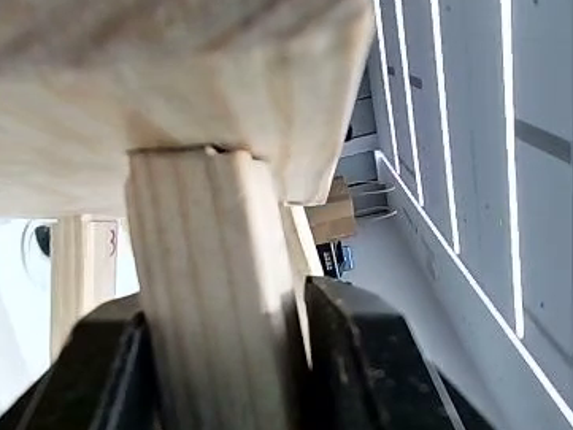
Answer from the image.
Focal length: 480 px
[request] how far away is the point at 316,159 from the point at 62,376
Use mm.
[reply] Approx. 58 mm.
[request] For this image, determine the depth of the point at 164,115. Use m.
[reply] Approx. 0.066 m.
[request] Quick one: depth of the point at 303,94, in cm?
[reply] Approx. 6.5 cm.
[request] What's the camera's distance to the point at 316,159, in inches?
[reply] Approx. 3.7 in.
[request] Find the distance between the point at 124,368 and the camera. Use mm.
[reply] Approx. 64 mm.
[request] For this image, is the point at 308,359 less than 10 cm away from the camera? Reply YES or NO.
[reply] YES.
